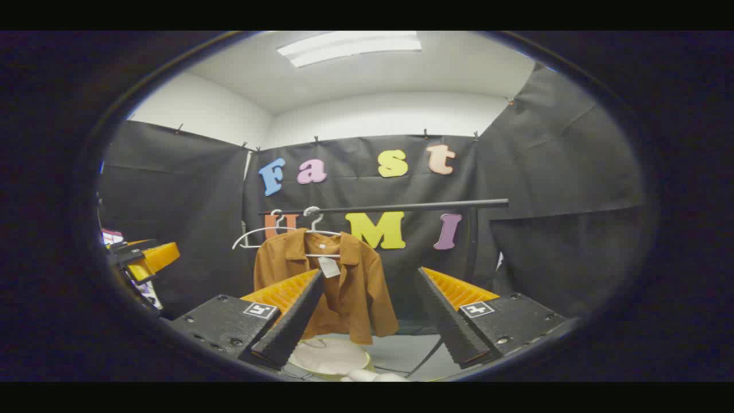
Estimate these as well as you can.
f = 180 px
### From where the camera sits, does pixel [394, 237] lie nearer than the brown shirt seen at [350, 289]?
No

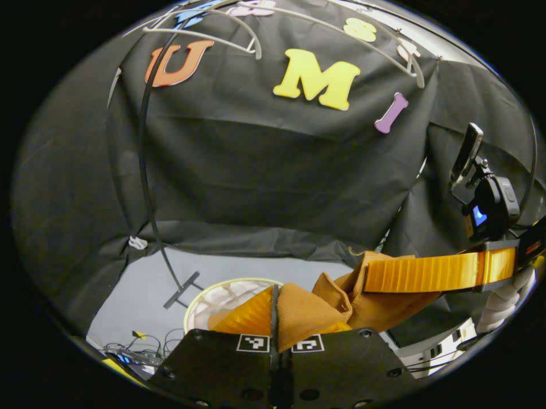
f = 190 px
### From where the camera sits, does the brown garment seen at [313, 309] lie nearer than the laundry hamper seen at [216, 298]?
Yes

